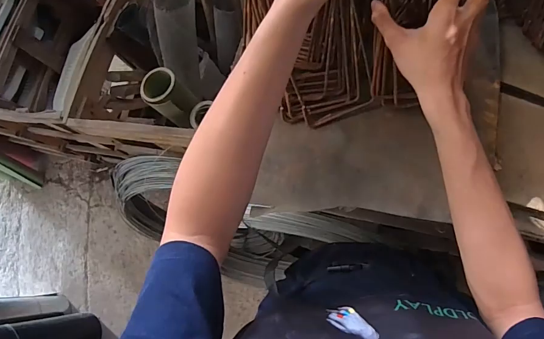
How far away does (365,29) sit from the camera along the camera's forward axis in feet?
1.299

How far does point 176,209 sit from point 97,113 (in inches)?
31.50

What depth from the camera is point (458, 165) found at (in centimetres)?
31.8

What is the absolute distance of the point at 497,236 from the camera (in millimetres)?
308

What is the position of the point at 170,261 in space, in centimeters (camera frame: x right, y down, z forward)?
(-8.0, 6.9, 27.6)

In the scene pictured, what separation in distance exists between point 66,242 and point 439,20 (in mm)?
1953

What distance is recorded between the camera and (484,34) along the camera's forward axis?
0.462 m

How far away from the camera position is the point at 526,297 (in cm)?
29.4

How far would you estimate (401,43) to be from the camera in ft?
1.080

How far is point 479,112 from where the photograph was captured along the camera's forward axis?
447 millimetres

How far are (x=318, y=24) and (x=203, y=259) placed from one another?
0.309m

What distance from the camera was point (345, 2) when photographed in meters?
0.385

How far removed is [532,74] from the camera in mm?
464

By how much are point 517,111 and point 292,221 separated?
0.523m

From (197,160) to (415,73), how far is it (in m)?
0.211

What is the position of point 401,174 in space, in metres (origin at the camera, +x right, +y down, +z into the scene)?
(0.161, 0.005, 0.450)

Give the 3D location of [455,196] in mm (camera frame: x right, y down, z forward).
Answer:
(177, 24, 334)
